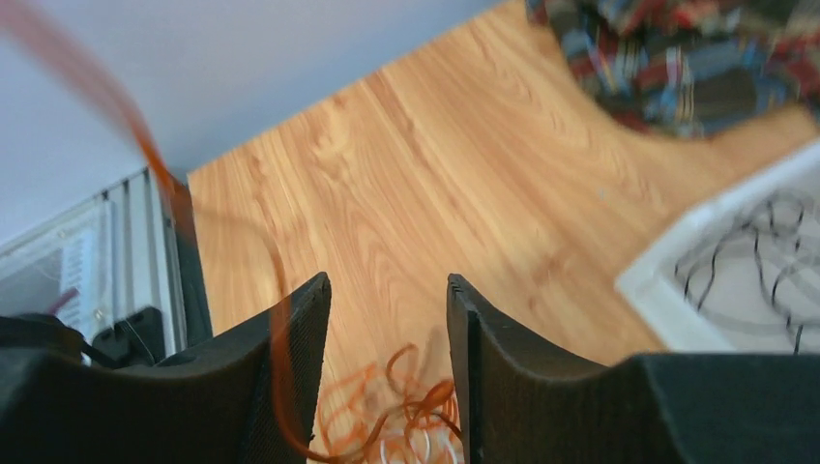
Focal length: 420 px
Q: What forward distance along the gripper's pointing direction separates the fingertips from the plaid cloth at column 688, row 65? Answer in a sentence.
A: Moving straight along its axis, the tool tip reaches the level of the plaid cloth at column 688, row 65 after 25.3 centimeters.
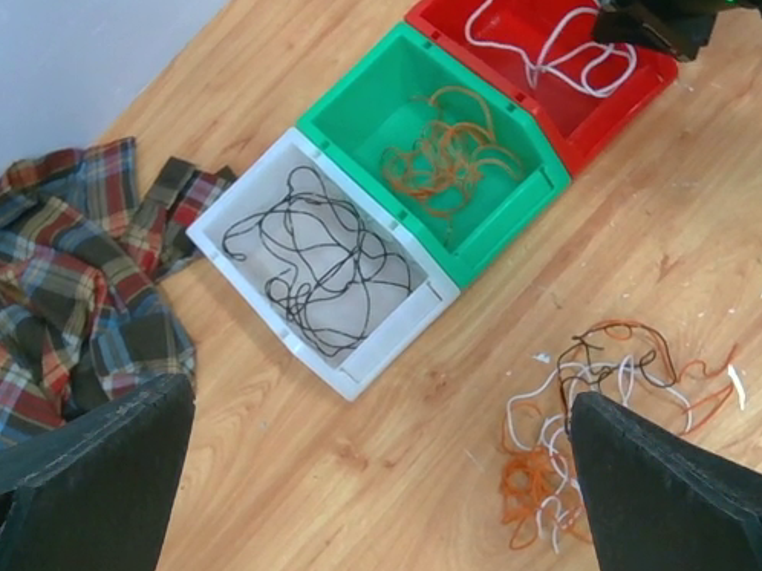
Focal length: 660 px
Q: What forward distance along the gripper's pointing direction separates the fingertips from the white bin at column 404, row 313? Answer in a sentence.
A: Moving straight along its axis, the tool tip reaches the level of the white bin at column 404, row 313 after 24.1 centimeters.
